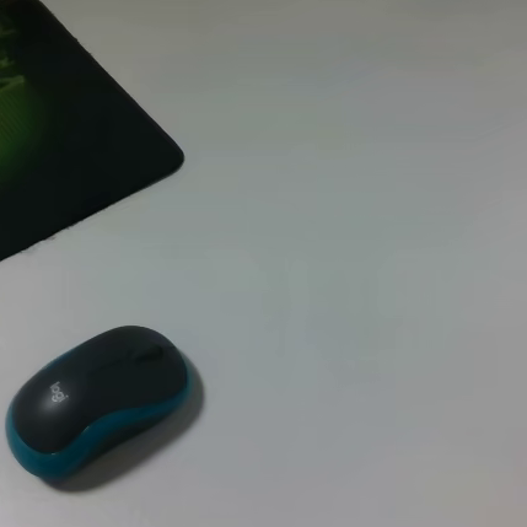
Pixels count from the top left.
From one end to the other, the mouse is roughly 9.7 cm.
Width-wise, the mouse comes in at 5.5 cm.
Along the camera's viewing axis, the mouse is 37.3 cm out.
